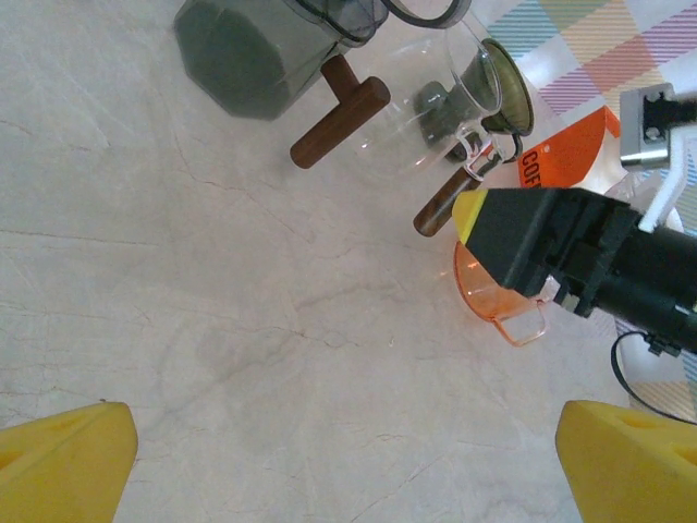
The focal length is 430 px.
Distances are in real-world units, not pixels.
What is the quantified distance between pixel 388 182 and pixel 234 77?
168 mm

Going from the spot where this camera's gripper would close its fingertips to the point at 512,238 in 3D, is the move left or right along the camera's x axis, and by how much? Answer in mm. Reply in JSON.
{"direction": "right", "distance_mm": 92}

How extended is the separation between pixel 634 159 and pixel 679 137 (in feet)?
0.066

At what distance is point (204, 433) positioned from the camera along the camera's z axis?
224 mm

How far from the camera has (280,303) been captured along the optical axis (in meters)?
0.278

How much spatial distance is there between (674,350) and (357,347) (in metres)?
0.189

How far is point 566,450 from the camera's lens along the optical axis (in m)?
0.090

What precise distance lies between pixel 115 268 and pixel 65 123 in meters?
0.078

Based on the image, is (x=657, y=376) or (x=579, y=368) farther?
(x=657, y=376)

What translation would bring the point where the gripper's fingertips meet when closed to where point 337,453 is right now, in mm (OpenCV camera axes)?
(-4, 89, 186)

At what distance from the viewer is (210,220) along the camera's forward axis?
0.259 meters

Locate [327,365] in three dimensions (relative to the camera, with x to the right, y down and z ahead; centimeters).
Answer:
(-1.0, 7.0, 29.2)

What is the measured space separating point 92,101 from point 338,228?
0.584 ft

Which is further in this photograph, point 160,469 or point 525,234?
point 525,234

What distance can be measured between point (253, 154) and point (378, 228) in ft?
0.412

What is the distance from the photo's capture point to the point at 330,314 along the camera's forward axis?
1.000 ft

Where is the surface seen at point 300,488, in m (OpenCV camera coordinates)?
(-0.025, 0.135, 0.254)

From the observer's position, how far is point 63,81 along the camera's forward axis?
22.0cm

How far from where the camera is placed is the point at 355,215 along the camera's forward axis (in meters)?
0.350

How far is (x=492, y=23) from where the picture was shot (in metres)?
0.663

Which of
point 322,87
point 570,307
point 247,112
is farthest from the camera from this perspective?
point 322,87

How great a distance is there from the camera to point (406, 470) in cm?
31.8

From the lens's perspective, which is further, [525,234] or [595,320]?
[595,320]

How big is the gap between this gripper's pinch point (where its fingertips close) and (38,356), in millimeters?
162

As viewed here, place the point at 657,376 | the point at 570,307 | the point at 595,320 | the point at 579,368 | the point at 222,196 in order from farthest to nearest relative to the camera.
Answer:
the point at 657,376, the point at 595,320, the point at 579,368, the point at 222,196, the point at 570,307

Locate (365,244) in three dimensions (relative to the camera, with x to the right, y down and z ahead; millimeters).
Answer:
(19, -15, 350)

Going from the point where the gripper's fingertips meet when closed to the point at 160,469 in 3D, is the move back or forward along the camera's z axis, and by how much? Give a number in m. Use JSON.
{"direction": "forward", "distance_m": 0.113}
